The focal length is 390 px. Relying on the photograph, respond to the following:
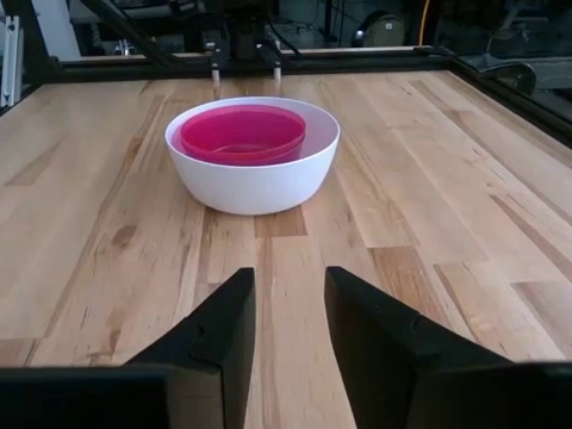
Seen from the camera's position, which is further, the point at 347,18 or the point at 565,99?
the point at 347,18

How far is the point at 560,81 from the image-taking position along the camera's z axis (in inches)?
140.63

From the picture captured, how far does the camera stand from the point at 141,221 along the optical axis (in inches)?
13.38

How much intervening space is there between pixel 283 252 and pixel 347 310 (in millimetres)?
224

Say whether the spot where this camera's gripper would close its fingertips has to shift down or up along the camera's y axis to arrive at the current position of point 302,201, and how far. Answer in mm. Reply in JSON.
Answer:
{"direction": "up", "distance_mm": 30}

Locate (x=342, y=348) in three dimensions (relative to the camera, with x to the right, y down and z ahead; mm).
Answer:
(13, 31, 91)

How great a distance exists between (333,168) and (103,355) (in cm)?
28.5

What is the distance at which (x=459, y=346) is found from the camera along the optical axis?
64 millimetres

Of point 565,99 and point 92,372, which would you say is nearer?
point 92,372

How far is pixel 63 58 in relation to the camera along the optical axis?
727 millimetres

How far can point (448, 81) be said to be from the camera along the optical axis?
669 mm

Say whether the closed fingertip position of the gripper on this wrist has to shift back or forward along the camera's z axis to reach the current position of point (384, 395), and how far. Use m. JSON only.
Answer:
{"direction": "back", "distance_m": 0.039}

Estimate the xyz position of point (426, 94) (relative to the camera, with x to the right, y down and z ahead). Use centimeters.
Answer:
(21.5, -18.5, 61.3)

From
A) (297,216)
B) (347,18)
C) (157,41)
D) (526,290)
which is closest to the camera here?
(526,290)

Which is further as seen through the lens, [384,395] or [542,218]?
[542,218]

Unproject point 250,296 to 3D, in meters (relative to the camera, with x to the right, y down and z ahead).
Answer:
(-0.008, 0.019, 0.087)

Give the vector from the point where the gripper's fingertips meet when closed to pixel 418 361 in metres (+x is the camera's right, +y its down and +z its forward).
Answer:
(0.017, 0.003, -0.050)

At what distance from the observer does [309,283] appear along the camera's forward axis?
0.931 feet

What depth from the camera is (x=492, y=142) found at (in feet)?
1.561

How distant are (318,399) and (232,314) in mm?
164

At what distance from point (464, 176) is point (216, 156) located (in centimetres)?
25.6

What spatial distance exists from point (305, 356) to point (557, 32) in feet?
14.425

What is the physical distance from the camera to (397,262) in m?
0.304

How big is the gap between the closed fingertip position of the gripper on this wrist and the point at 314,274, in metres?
0.184

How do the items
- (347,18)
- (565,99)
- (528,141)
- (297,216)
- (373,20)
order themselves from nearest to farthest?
(297,216) → (528,141) → (565,99) → (373,20) → (347,18)

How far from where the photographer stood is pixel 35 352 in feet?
0.753

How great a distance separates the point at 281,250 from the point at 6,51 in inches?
24.52
